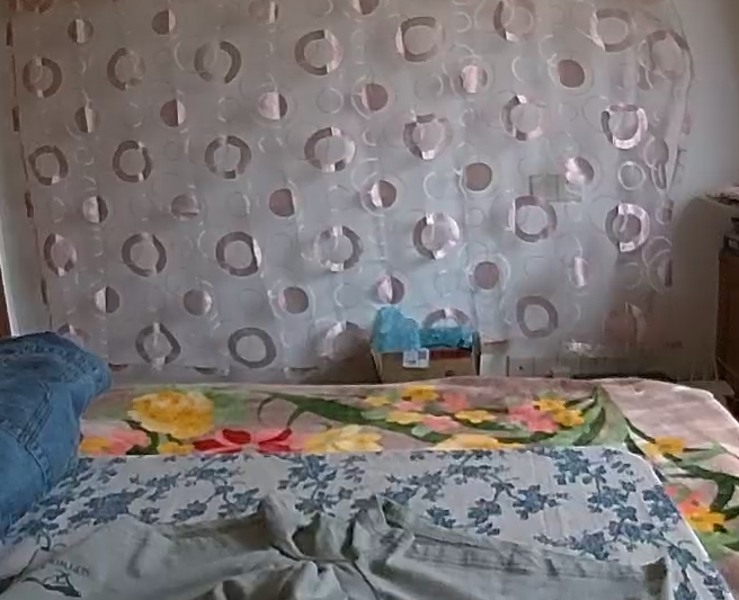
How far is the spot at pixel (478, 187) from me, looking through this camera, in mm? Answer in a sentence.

Measured from the camera, the spot at pixel (478, 187) is 2035 millimetres away.

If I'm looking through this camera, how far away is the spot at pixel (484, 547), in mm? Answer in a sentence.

Relative to the camera, the spot at pixel (484, 547) sits at a depth of 320 millimetres.

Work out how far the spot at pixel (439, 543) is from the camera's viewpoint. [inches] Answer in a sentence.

The spot at pixel (439, 543) is at a depth of 12.8 inches.

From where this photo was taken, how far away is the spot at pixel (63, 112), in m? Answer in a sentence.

Relative to the camera, the spot at pixel (63, 112) sits at a depth of 2.118 metres.

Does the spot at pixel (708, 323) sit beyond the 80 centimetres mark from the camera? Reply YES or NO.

YES

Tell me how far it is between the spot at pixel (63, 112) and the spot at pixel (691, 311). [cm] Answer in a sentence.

The distance of the spot at pixel (63, 112) from the spot at pixel (691, 311) is about 205.5 centimetres.

